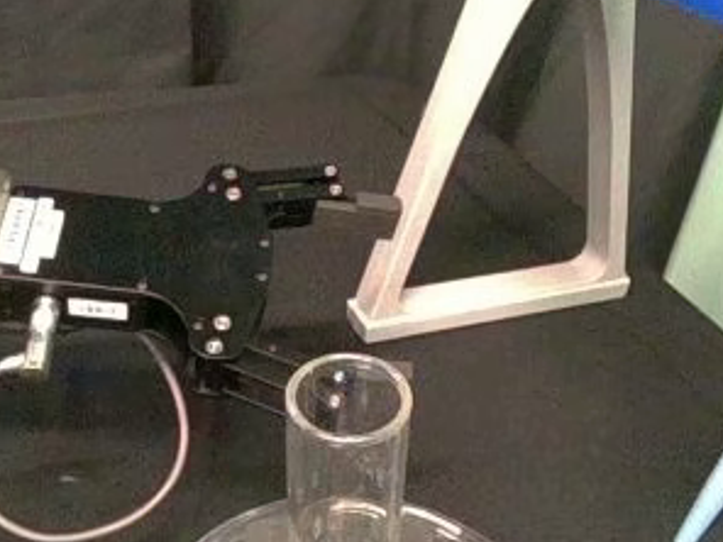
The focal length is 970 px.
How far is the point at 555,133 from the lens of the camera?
933 millimetres

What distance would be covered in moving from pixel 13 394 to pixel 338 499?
0.342 meters

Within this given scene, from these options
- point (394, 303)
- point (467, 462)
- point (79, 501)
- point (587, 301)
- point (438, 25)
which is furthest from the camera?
point (438, 25)

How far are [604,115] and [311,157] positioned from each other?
0.242m

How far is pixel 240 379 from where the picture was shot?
1.072 ft

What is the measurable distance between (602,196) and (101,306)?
30.1 centimetres

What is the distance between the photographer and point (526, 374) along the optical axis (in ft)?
1.637

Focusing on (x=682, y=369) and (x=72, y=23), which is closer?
(x=682, y=369)

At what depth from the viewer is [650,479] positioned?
0.444 meters

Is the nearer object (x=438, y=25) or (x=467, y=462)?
(x=467, y=462)

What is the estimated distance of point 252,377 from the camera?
0.322 m

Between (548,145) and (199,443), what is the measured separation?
60.5 centimetres

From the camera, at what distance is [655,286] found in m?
0.578

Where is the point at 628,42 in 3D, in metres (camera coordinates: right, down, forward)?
(0.126, -0.109, 0.465)

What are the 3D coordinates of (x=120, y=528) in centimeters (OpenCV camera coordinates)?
(-9.1, 9.7, 35.7)

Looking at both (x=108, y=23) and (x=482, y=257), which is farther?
(x=108, y=23)

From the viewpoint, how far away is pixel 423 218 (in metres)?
0.480

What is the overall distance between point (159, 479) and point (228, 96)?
1.383 feet

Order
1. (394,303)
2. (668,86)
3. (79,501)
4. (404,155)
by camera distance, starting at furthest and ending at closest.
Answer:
(668,86) > (404,155) > (394,303) > (79,501)

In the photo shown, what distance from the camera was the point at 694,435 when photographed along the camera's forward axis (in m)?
0.472

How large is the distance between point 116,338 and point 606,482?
9.50 inches

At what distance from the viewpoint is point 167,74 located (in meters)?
0.768

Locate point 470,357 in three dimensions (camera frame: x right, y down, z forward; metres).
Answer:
(0.055, 0.044, 0.506)
